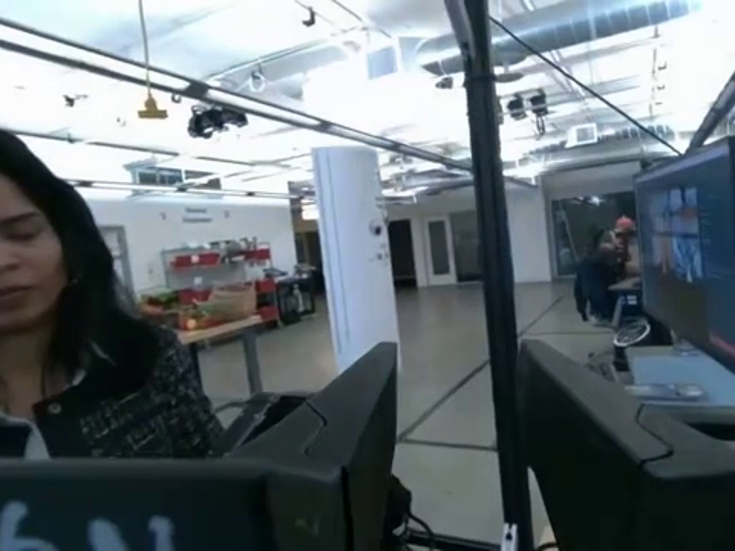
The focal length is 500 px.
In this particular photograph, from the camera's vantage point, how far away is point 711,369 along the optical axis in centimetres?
122.7

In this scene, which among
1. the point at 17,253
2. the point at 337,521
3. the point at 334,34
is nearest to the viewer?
the point at 337,521

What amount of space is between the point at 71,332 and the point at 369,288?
155.17 inches

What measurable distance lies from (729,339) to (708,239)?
0.635 feet

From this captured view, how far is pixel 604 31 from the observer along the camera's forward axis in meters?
3.215

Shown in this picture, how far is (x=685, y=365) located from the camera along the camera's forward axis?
1.286m

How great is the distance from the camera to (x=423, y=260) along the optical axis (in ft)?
17.901

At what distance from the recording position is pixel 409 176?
5.434 m

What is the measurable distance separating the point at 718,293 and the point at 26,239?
43.79 inches

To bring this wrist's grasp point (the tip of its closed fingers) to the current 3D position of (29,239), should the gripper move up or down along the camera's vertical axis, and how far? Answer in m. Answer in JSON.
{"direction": "up", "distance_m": 0.062}

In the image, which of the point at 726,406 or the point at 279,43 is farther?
the point at 279,43

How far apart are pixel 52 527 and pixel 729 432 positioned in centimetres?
127.7

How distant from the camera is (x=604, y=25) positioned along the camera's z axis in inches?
124.20

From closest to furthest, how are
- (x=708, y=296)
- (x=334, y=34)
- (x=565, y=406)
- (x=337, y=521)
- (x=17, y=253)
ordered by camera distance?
(x=337, y=521)
(x=565, y=406)
(x=17, y=253)
(x=708, y=296)
(x=334, y=34)

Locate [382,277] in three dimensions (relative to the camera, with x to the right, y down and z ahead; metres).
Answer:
(0.151, 0.022, 4.644)

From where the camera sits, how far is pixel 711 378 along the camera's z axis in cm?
116.5

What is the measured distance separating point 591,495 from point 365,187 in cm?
456.9

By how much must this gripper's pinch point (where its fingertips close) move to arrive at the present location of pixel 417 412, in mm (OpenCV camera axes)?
(393, 1089, 3897)

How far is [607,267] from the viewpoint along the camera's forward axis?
4.062 m

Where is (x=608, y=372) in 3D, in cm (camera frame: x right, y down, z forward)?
(78.0, 31.4, 153.8)

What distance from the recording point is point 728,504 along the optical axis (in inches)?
1.71

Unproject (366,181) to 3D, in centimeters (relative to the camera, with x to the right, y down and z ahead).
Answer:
(0.9, -85.7, 456.8)

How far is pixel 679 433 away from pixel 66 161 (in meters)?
6.025

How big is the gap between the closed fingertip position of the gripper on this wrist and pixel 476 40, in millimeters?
656

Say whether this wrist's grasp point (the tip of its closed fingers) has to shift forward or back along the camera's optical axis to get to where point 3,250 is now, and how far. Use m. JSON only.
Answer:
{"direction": "forward", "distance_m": 0.499}

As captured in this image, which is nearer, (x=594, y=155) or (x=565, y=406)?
(x=565, y=406)

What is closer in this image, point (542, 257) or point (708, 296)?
point (708, 296)
